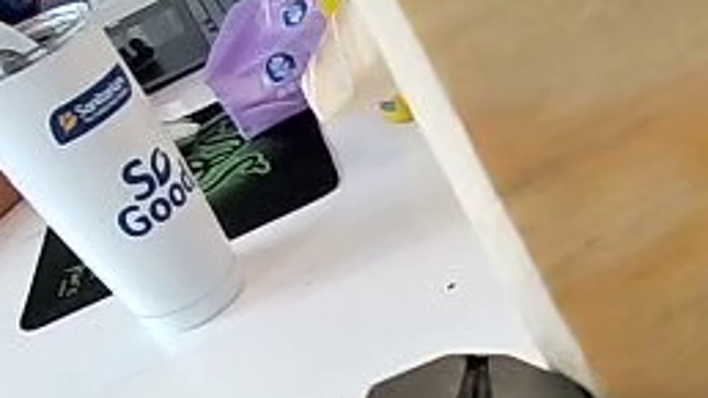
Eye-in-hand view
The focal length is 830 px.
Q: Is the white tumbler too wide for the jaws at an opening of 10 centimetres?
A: no
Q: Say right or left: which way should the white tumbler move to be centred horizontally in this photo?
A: right
